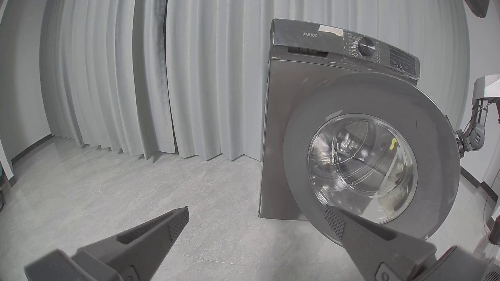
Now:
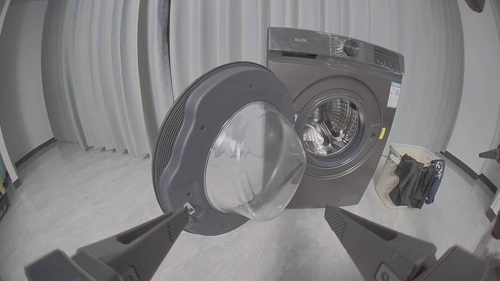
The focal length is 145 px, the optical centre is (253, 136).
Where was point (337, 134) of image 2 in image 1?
[343, 140]
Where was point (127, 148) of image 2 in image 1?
[122, 148]
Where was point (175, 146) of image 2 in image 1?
moved
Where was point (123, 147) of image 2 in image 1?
[118, 146]
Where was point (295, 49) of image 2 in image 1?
[303, 45]
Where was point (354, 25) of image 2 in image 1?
[362, 25]
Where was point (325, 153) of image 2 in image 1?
[329, 162]
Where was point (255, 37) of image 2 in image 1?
[258, 33]
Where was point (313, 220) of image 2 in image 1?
[314, 233]
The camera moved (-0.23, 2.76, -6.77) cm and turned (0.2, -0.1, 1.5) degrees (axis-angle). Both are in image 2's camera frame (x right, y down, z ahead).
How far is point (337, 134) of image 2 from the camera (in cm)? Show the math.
In image 1: (343, 140)
Lens distortion: too large to triangulate
Estimated depth: about 75.7 cm
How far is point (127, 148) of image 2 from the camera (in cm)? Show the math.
In image 1: (122, 148)
Lens distortion: too large to triangulate
Estimated depth: about 106.6 cm
